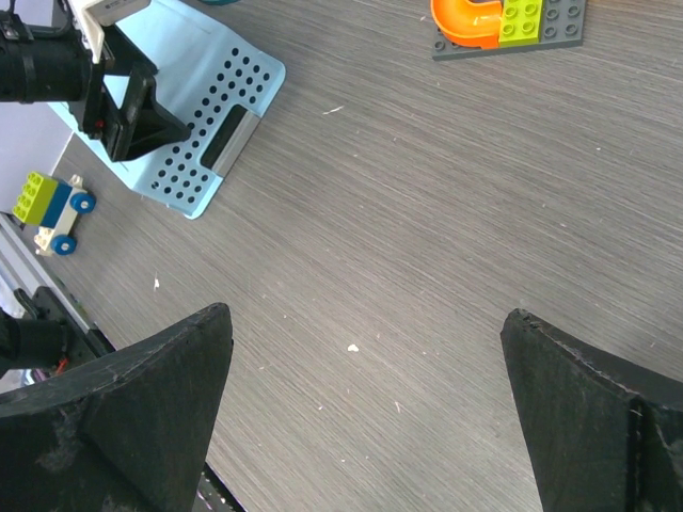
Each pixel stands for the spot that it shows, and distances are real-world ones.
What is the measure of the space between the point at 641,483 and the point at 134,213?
2.078 ft

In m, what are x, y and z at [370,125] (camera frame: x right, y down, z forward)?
(0.030, -0.127, 0.450)

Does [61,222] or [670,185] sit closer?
[670,185]

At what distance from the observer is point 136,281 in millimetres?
586

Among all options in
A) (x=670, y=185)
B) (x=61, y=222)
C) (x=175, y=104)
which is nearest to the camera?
(x=670, y=185)

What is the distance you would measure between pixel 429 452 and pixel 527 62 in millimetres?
334

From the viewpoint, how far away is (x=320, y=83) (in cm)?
49.4

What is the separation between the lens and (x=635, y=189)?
32.0 centimetres

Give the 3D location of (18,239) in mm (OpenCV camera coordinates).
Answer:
(-496, -25, 744)

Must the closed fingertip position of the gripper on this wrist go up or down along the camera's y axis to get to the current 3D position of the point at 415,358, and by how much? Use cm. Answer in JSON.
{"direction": "down", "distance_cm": 6.6}

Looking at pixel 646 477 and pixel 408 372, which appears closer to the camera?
pixel 646 477

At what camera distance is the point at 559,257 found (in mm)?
338

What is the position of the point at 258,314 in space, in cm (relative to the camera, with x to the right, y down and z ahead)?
(-8.3, 5.9, 47.7)

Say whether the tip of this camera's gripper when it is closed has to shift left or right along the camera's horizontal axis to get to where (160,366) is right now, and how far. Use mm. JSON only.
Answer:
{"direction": "left", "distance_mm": 47}

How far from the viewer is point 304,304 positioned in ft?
1.476

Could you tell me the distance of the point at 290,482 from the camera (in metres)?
0.421

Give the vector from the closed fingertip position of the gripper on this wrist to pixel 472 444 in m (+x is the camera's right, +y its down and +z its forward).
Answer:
(0.093, 0.125, 0.197)

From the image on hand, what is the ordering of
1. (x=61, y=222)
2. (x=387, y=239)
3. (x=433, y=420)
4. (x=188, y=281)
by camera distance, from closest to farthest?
1. (x=433, y=420)
2. (x=387, y=239)
3. (x=188, y=281)
4. (x=61, y=222)

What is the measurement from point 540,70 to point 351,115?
181mm

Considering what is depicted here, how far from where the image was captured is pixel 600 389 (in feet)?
0.268

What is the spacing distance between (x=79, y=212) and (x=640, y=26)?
0.696 m

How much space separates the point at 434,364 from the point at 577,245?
14.5cm

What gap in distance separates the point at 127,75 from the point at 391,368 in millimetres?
339

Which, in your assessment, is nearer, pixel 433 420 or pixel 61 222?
pixel 433 420

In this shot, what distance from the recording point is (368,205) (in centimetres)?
43.5

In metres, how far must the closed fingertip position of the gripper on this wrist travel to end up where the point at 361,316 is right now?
0.270

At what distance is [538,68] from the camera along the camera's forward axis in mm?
374
